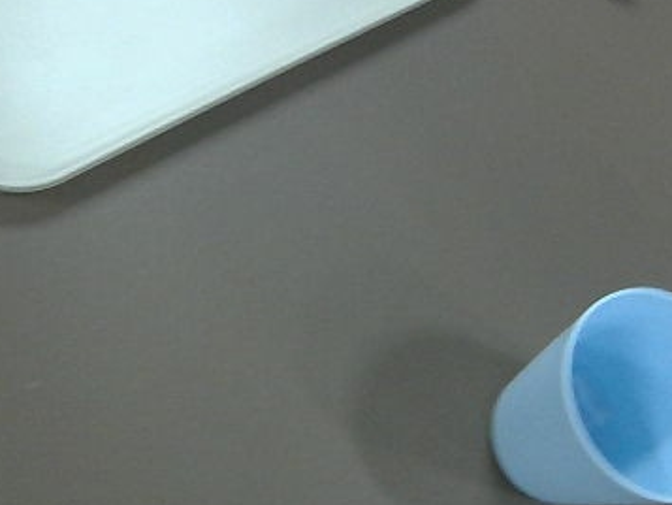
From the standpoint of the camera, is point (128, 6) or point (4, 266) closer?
point (4, 266)

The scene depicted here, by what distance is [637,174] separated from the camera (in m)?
0.412

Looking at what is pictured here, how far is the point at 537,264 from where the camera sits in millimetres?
377

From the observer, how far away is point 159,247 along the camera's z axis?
1.102 ft

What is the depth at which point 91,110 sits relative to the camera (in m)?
0.350

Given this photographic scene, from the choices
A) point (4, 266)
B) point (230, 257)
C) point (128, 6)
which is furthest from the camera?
point (128, 6)

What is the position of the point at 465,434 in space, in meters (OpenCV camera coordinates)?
(0.050, 0.069, 0.336)

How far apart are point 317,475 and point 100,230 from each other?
0.122 meters

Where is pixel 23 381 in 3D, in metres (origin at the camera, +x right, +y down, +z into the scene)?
(-0.107, 0.044, 0.303)

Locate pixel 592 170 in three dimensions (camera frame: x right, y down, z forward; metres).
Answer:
(0.119, -0.038, 0.405)

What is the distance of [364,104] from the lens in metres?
0.388

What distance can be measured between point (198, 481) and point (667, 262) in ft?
0.753

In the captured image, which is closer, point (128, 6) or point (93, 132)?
point (93, 132)

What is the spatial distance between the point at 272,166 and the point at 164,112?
0.161ft

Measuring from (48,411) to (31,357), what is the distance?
2.0 cm

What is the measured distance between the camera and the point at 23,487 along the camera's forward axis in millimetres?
290

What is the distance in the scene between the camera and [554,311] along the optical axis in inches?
14.51

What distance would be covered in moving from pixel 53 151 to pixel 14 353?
0.081 metres

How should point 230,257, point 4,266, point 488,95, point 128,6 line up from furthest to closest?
point 488,95 → point 128,6 → point 230,257 → point 4,266

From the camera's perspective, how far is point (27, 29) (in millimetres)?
358

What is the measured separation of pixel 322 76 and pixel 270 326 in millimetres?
121

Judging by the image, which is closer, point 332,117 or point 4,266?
point 4,266

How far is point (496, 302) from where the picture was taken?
363 mm
